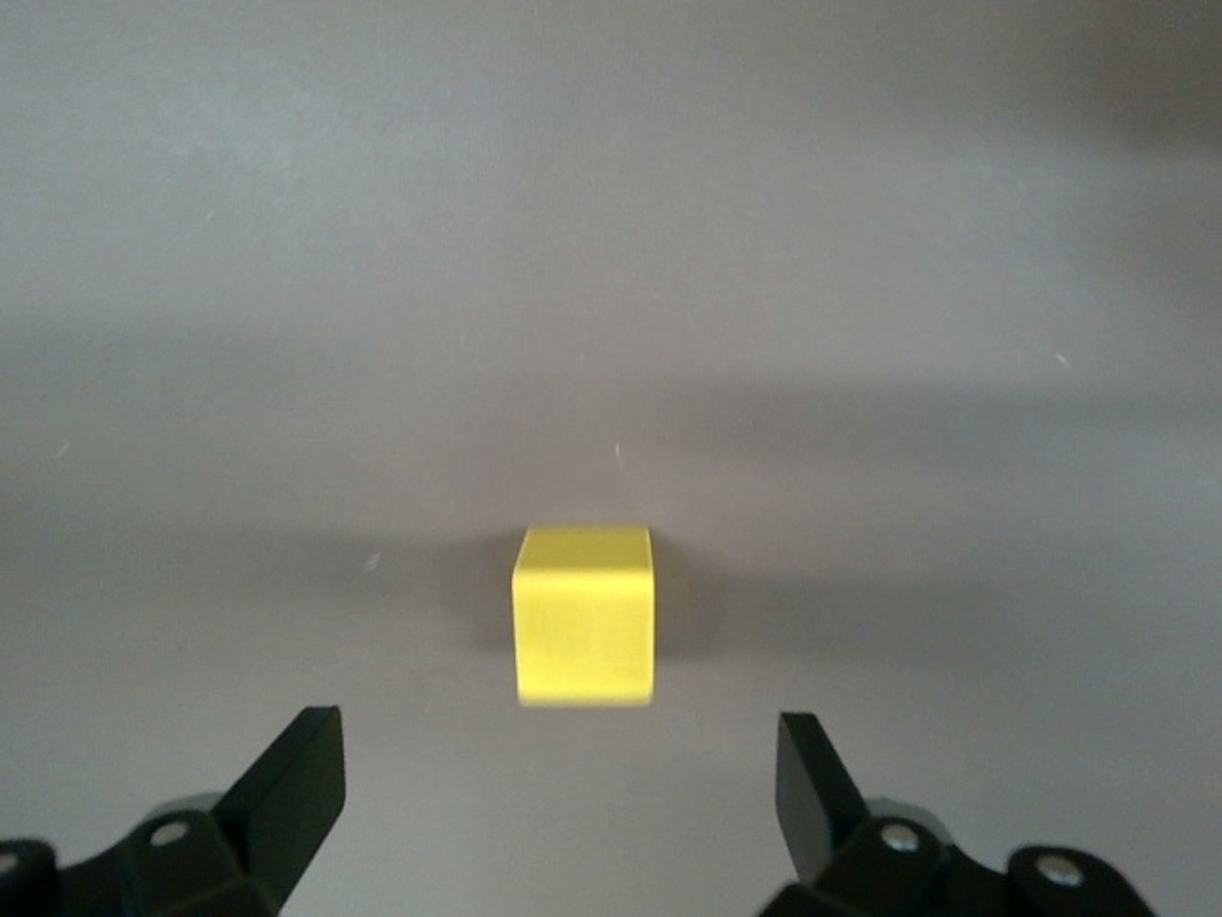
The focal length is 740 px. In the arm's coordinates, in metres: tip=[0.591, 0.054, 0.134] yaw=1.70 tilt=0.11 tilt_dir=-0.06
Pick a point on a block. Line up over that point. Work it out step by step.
Block: at (583, 581)
Where the gripper would land: (588, 565)
Gap right in the picture ≈ -0.002 m
Gap up in the picture ≈ -0.004 m
Picture right, in the arm's axes = (cos(yaw), sin(yaw)) = (cos(1.70), sin(1.70)) = (-0.129, 0.992)
Picture up, in the arm's axes = (-sin(yaw), cos(yaw)) = (-0.992, -0.129)
Move = gap right × picture right + gap up × picture up = -0.002 × (-0.129, 0.992) + (-0.004) × (-0.992, -0.129) = (0.004, -0.001) m
Target = tip + move = (0.591, 0.054) + (0.004, -0.001) = (0.595, 0.053) m
Distance to move = √(0.004² + (-0.001)²) = 0.004 m
Already lined up (within 0.02 m)? 0.004 < 0.02, so yes
